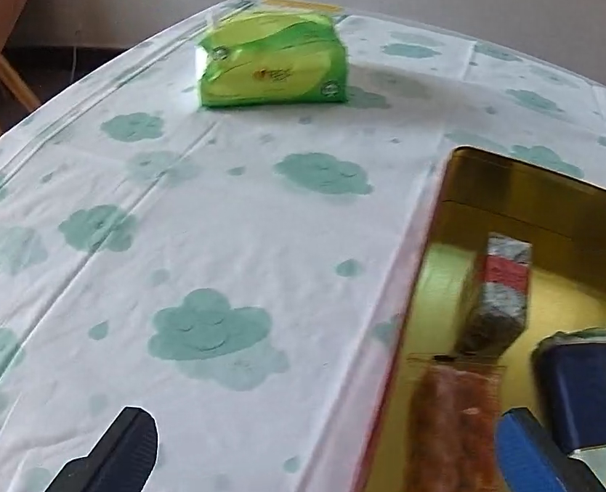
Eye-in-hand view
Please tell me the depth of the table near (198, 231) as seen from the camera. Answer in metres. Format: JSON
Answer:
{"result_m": 0.286}
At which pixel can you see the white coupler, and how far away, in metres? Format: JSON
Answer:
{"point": null, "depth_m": null}
